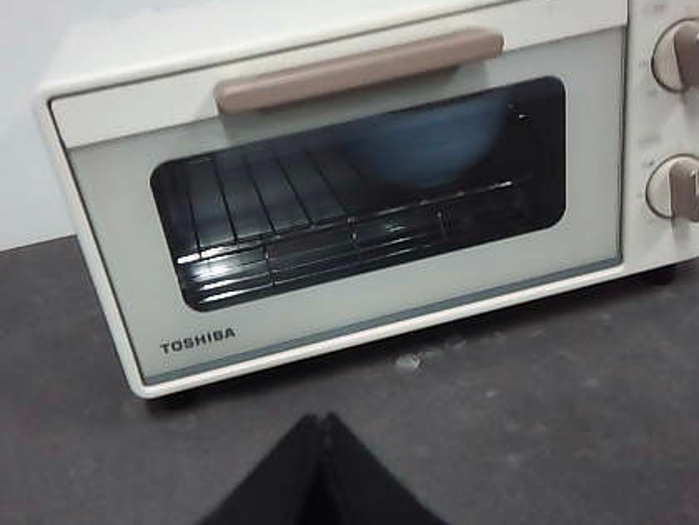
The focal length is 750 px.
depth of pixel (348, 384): 44.8 cm
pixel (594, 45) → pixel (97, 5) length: 45.2 cm
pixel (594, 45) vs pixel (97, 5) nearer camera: pixel (594, 45)
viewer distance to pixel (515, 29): 38.0 cm
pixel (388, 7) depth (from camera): 37.4 cm
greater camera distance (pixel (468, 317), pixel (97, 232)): pixel (468, 317)
